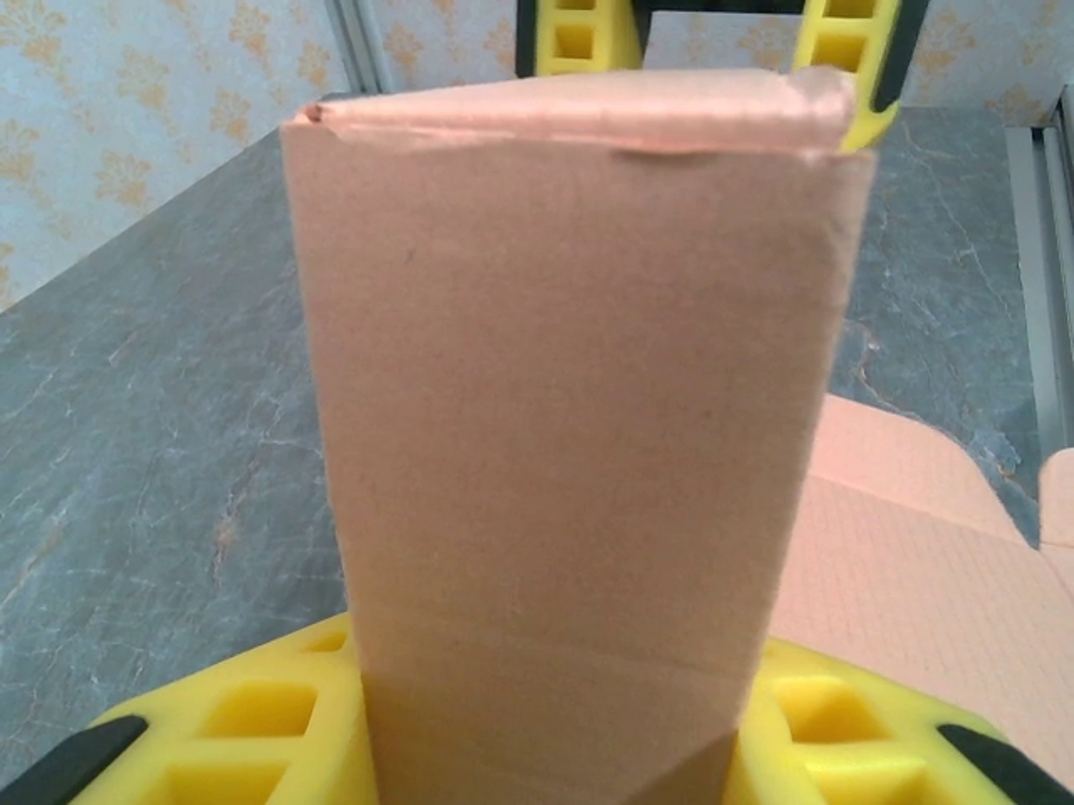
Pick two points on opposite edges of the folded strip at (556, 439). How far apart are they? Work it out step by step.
Physical size ≈ 3.9 cm
Edge pixels: (325, 444), (815, 435)
Size in the image = √((815 - 325)² + (444 - 435)²) = 490 px
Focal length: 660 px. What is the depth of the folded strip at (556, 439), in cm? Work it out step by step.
Depth = focal length × physical size / size in the image = 660 × 3.9 / 490 = 5.3 cm
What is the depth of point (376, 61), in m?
0.815
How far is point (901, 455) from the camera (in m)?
0.306
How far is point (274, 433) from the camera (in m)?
0.380
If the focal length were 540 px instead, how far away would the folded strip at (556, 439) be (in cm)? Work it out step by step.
Depth = focal length × physical size / size in the image = 540 × 3.9 / 490 = 4.3 cm
